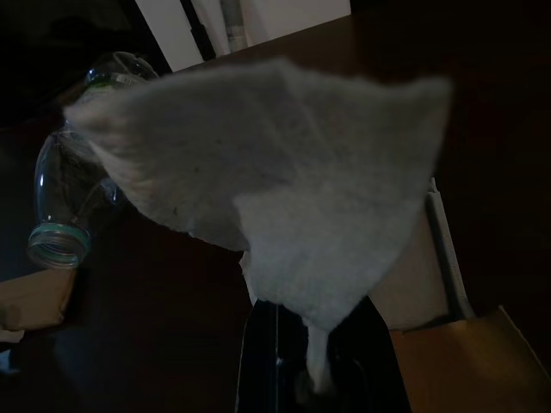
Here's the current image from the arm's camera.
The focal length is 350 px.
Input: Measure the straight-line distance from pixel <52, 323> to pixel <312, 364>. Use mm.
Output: 213mm
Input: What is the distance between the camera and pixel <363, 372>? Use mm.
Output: 61mm
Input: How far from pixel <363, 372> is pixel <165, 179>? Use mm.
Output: 49mm
